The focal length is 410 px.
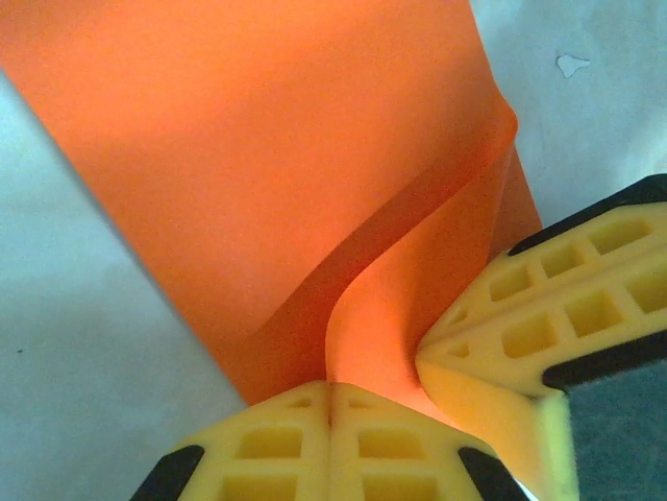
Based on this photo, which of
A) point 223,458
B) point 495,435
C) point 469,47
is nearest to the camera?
point 223,458

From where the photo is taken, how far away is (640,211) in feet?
0.278

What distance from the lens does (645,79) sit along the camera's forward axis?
0.142m

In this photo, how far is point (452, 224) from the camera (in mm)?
105

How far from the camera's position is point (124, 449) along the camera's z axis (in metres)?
0.076

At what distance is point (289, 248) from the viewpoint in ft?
0.285

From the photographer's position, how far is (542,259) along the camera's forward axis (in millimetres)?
95

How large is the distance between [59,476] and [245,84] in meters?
0.079

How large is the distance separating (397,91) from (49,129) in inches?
2.76

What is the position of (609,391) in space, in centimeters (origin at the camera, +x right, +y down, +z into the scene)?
(4.3, 2.1, 6.2)

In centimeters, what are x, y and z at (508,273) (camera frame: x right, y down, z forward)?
(4.5, 0.5, 10.0)

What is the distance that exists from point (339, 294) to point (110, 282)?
0.046m

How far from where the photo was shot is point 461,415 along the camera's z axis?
9.2cm

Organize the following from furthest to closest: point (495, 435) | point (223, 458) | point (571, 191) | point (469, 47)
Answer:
point (571, 191)
point (469, 47)
point (495, 435)
point (223, 458)

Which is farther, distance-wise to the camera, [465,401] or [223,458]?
[465,401]

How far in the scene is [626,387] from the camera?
0.061 metres

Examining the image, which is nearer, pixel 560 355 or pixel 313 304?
pixel 560 355

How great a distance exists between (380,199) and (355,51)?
0.108 ft

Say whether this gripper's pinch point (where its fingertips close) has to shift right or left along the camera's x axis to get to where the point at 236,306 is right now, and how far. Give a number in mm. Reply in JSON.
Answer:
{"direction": "left", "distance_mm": 19}

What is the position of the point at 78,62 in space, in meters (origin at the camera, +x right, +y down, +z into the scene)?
(-0.040, -0.031, 0.066)

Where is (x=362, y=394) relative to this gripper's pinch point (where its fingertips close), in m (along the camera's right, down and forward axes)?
(0.007, -0.005, -0.009)

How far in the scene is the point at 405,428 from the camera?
7.1 cm

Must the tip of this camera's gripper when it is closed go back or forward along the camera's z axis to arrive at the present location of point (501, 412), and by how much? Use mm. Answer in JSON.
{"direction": "back", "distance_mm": 17}

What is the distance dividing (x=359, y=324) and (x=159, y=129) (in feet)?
0.190

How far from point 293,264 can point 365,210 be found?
0.070ft

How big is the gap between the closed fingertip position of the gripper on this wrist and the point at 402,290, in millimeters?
32

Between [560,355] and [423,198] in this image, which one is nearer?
[560,355]
